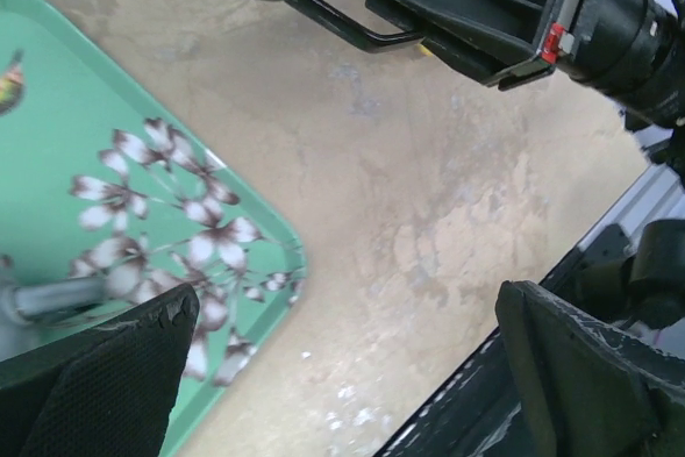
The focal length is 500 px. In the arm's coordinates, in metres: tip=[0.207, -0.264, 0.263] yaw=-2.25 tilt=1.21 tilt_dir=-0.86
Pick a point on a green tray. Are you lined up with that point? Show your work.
Green tray: pixel (52, 175)
Where the gripper would land if lowered straight down: (219, 343)
Gap right in the picture ≈ -0.122 m
Gap up in the picture ≈ 0.105 m
Picture right, in the arm's axes = (cos(yaw), sin(yaw)) = (cos(-2.25), sin(-2.25)) = (-0.628, -0.778)
Picture up, in the arm's axes = (-sin(yaw), cos(yaw)) = (0.778, -0.628)
Move = gap right × picture right + gap up × picture up = -0.122 × (-0.628, -0.778) + 0.105 × (0.778, -0.628) = (0.158, 0.029) m
Target = tip + move = (0.207, -0.264) + (0.158, 0.029) = (0.365, -0.235) m
Distance to move = √(0.158² + 0.029²) = 0.161 m
Lined up (within 0.02 m)? 0.161 ≥ 0.02, so no
